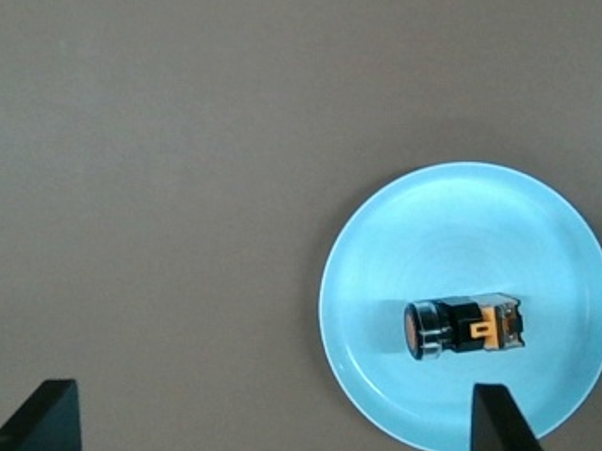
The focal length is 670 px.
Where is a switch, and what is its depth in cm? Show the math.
Position in the image: (463, 329)
Endpoints: (407, 331), (521, 319)
Size in the image = sqrt((521 - 407)**2 + (331 - 319)**2) = 115 px
True size ~ 7.0 cm
Depth = focal length * true size / size in the image = 670 * 7.0 / 115 = 40.8 cm
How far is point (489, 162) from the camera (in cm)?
43.9
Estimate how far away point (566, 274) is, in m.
0.429
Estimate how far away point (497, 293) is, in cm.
43.0
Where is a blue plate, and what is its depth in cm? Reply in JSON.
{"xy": [466, 221], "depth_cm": 43.3}
